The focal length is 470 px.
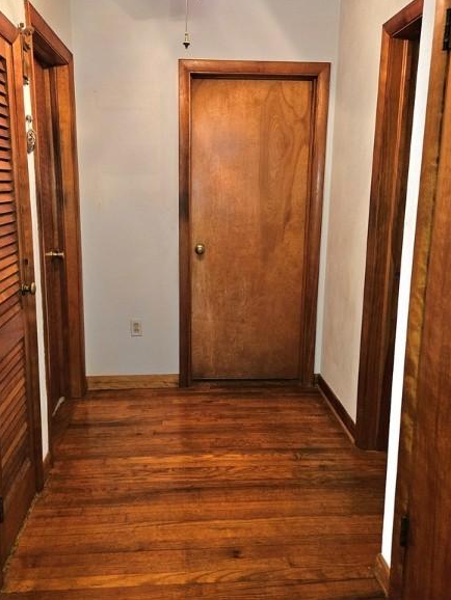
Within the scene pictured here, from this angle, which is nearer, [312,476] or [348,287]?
[312,476]

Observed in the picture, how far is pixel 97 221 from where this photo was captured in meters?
2.88

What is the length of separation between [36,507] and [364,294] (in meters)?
1.81

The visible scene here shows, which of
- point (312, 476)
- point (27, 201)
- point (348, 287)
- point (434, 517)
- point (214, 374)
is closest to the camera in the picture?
point (434, 517)

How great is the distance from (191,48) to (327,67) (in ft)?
2.69

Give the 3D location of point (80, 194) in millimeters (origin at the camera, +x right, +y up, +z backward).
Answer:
(-890, 649, -2834)

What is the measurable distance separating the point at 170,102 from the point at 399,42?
1.30 m

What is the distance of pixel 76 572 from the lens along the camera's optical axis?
1.69 meters

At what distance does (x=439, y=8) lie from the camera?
122cm

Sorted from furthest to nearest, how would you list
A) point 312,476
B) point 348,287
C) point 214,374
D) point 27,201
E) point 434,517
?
1. point 214,374
2. point 348,287
3. point 312,476
4. point 27,201
5. point 434,517

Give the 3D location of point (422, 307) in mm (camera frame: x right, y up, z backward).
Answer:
(570, -21, -1369)

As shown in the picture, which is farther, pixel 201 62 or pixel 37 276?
pixel 201 62

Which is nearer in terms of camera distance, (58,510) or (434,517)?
(434,517)

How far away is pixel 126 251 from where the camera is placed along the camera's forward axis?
294 cm

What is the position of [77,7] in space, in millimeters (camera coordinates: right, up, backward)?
(-838, 1657, -2570)

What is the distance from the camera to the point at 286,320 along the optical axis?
3178 millimetres

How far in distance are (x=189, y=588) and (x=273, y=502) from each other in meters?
0.55

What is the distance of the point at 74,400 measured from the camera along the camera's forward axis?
296 cm

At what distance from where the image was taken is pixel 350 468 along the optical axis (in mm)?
2329

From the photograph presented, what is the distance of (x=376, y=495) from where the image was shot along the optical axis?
214 cm

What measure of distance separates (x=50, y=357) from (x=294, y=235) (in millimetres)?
1687

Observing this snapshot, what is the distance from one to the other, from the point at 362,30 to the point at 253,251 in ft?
4.52

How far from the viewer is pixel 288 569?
1717 mm
